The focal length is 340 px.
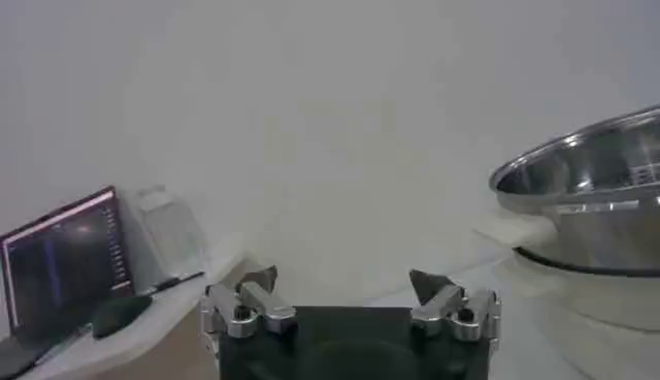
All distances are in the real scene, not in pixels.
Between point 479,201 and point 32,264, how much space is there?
1062 millimetres

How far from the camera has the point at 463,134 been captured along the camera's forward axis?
65.2cm

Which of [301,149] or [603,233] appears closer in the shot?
[603,233]

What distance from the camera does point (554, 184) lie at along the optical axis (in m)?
0.450

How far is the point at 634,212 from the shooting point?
24.7cm

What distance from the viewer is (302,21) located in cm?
65.7

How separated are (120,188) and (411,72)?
69.2 centimetres

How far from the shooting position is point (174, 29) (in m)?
0.698

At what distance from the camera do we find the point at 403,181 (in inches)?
26.98

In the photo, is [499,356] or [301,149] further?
[301,149]

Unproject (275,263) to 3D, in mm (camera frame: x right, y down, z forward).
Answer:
(-116, 163, 759)

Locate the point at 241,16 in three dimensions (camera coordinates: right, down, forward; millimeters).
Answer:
(-171, -346, 672)

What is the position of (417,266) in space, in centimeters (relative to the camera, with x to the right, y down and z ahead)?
(18.8, 16.0, 71.4)

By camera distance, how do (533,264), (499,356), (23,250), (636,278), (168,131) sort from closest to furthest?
(636,278), (533,264), (499,356), (168,131), (23,250)

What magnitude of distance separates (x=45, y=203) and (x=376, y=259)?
2.663 ft

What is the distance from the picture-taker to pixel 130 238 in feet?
2.623

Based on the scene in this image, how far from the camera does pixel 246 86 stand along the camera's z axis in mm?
696

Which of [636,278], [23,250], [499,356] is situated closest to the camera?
[636,278]

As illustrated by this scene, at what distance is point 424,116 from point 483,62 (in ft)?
0.457

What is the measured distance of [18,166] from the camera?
821 millimetres

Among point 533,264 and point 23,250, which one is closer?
point 533,264

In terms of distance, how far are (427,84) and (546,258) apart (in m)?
0.414

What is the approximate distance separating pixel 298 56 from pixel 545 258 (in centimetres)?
54.6
